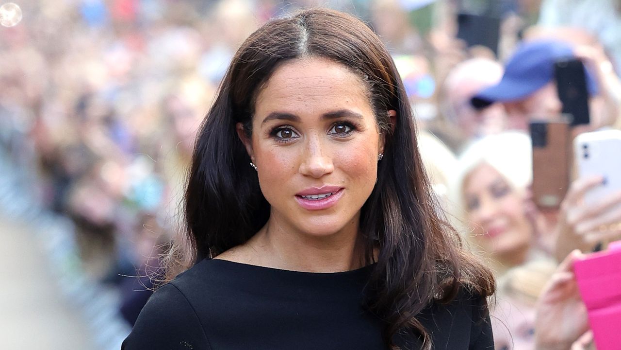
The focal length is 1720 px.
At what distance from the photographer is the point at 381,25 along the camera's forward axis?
11617 millimetres

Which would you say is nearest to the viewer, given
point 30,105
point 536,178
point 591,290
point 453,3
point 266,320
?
point 266,320

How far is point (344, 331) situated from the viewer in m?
4.41

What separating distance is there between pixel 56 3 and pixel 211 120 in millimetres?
16815

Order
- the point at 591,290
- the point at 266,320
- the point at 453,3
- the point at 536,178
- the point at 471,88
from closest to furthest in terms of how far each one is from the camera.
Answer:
the point at 266,320, the point at 591,290, the point at 536,178, the point at 471,88, the point at 453,3

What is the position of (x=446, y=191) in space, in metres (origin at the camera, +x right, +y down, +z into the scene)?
(0.59, 0.07, 7.48)

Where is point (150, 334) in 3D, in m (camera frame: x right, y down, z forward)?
(-0.39, 0.39, 4.19)

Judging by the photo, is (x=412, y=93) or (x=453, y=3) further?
(x=453, y=3)

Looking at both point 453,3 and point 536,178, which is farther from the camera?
point 453,3

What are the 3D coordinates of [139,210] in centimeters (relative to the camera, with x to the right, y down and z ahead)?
(-117, 24, 1176)

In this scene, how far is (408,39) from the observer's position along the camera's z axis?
38.3ft

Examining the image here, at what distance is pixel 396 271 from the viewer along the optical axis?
15.5ft

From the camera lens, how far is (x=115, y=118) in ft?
47.8

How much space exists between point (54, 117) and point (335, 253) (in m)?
12.1

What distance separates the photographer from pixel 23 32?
21.5 m

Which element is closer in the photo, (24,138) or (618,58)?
(618,58)

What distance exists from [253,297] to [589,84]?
3.18 m

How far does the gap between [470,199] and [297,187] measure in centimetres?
331

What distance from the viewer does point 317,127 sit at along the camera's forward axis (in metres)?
4.30

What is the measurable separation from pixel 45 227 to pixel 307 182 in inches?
529

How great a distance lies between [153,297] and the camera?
14.0ft

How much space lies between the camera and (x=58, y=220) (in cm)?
1659

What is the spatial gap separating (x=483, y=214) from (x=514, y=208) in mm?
149
